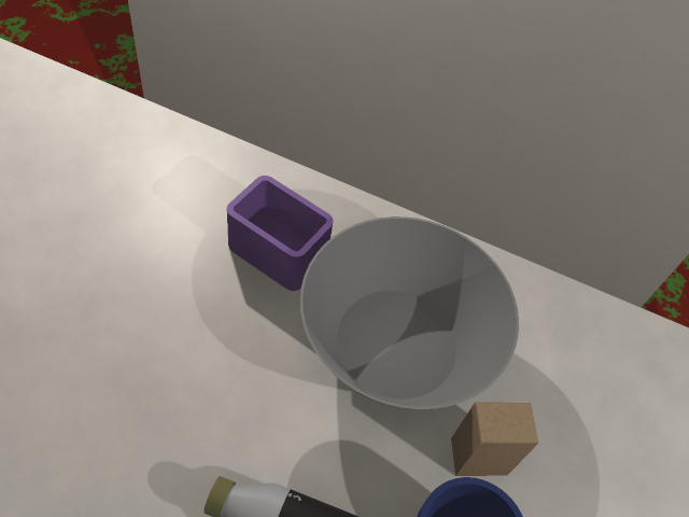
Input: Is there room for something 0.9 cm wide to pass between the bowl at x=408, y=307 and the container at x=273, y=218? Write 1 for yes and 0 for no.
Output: 1
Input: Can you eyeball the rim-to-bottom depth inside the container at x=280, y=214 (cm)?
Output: About 5.4 cm
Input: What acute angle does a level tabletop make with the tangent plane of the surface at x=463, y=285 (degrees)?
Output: About 62 deg
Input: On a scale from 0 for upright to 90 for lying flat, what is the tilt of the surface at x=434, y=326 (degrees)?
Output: About 90 deg
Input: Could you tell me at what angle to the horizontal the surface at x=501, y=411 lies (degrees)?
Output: About 0 deg
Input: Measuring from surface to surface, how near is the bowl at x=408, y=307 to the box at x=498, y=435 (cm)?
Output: About 0.5 cm
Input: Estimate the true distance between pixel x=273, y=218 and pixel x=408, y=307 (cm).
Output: About 16.9 cm
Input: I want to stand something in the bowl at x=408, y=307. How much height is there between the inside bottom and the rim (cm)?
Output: About 7.1 cm
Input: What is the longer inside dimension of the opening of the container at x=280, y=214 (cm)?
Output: About 7.9 cm
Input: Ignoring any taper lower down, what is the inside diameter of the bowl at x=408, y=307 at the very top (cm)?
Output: About 18.7 cm
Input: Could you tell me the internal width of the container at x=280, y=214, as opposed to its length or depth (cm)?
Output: About 5.0 cm
